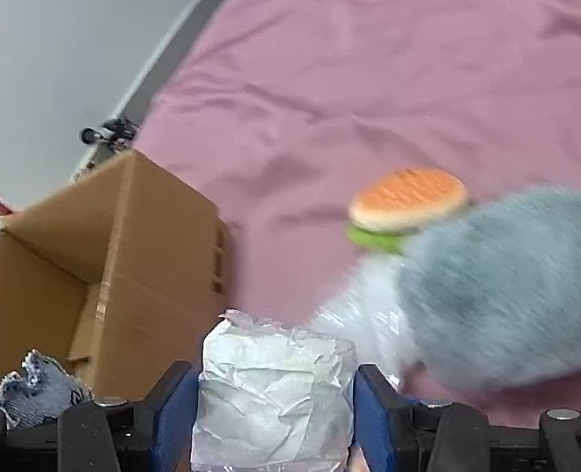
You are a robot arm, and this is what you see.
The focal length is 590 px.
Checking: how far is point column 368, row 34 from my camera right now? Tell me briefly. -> 416 millimetres, roughly.
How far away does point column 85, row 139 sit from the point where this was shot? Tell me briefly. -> 1425 millimetres from the camera.
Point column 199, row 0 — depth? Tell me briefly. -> It's 1612 millimetres away.
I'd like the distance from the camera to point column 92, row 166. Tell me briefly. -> Estimated at 1403 millimetres.
